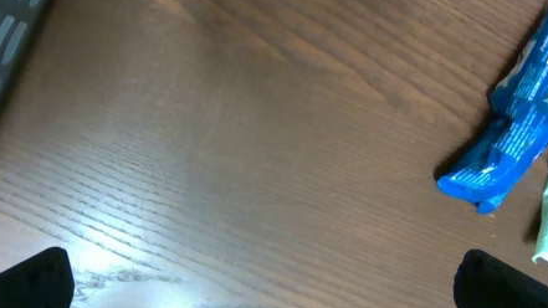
How far into the scene is the spot at pixel (324, 282), counting from the camera? Answer: approx. 32.9 centimetres
How far away from the viewer does the spot at pixel (354, 159) sit? Answer: approx. 32.1 centimetres
Depth of the spot at pixel (88, 296) from the viewer? Answer: approx. 29.1 centimetres
